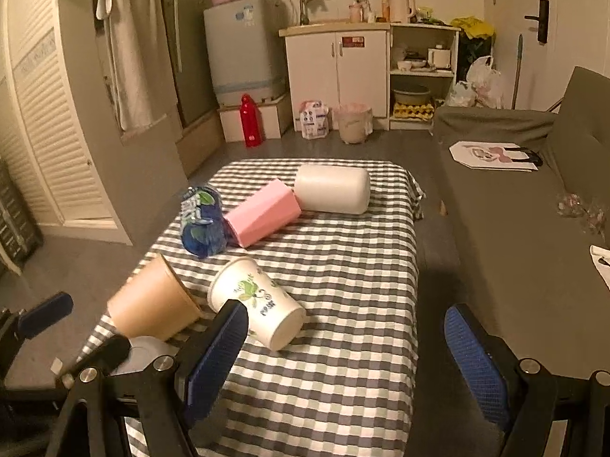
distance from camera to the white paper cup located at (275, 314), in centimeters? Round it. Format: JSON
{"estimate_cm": 25}
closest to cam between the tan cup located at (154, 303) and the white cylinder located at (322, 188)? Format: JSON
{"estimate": "tan cup"}
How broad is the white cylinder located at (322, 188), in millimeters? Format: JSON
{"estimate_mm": 66}
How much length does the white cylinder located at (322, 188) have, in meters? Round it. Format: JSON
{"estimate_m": 0.11}
